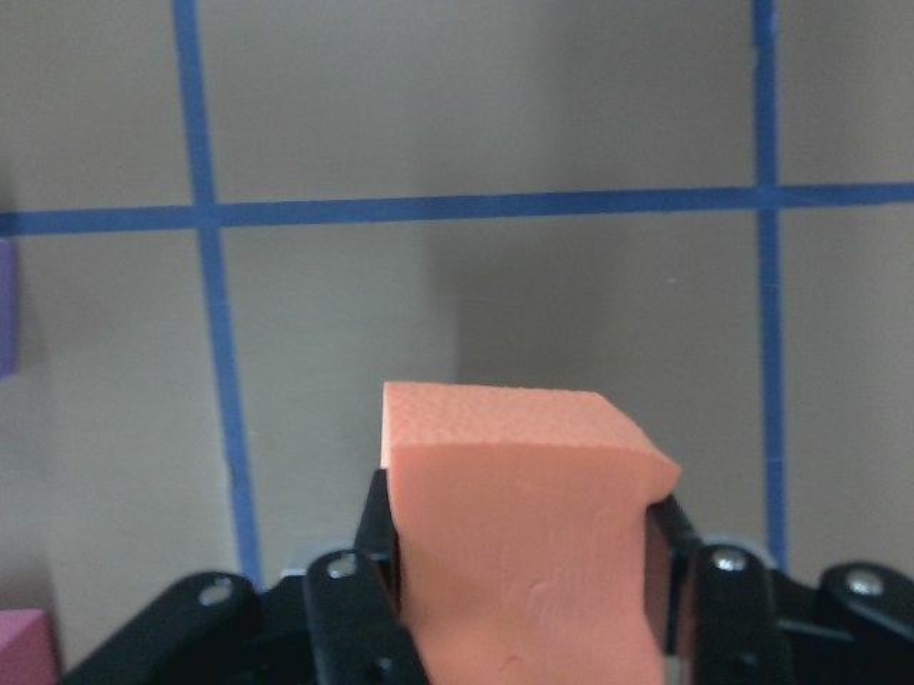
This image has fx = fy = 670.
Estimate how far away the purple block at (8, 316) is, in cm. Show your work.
Physical size ≈ 5.7 cm
Opposite edges: (8, 241), (8, 374)
Size in pixels = 374 - 241 = 133 px
Distance = focal length · physical size / size in pixels = 670 · 5.7 / 133 = 28.7 cm
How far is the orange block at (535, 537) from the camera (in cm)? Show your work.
Physical size ≈ 4.8 cm
Opposite edges: (399, 532), (643, 542)
Size in pixels = √((643 - 399)² + (542 - 532)²) = 244 px
Distance = focal length · physical size / size in pixels = 670 · 4.8 / 244 = 13.2 cm
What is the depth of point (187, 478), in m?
0.299
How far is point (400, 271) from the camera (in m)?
0.290
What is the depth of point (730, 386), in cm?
30.0
